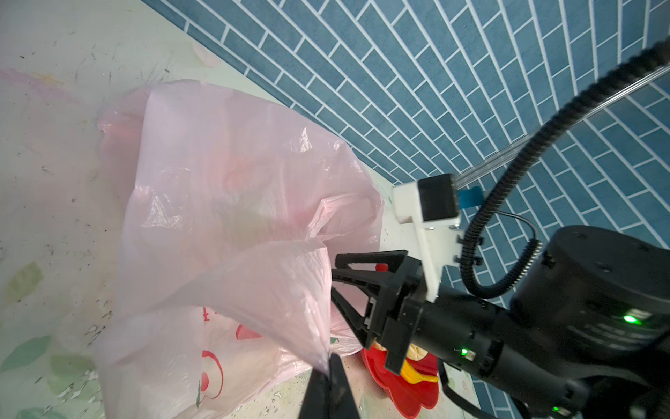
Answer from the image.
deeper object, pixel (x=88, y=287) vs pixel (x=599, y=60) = pixel (x=599, y=60)
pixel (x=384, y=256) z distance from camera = 24.6 centimetres
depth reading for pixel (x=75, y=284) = 21.4 centimetres
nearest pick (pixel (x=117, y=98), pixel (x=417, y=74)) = pixel (x=117, y=98)
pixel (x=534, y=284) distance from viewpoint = 15.1 centimetres
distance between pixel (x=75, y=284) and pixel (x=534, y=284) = 36.9 centimetres
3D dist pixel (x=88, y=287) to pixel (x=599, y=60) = 107.4 centimetres
